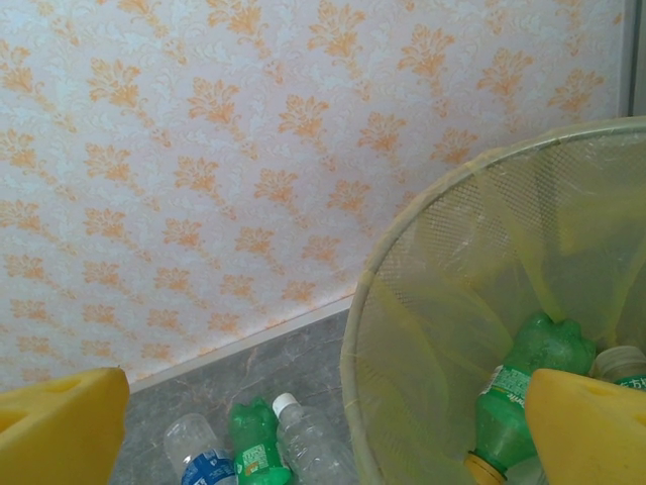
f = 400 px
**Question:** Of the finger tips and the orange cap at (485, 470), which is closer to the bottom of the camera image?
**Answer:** The orange cap at (485, 470).

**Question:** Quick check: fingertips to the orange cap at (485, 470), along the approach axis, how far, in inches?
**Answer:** 4.9 inches.

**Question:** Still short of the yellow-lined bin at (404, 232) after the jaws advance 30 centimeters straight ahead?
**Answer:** No.

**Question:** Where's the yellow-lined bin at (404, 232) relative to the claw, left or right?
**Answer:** Right.

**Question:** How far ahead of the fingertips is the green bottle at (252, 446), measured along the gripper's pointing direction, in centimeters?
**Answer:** 24.0 centimeters.

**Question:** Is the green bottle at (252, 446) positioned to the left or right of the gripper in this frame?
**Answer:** Left.

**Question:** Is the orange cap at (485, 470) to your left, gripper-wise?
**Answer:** No.

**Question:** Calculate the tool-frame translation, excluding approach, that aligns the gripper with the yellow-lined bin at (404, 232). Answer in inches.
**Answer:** 2.0 inches to the right; 1.5 inches down.

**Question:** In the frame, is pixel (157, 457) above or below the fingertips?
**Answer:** Below.

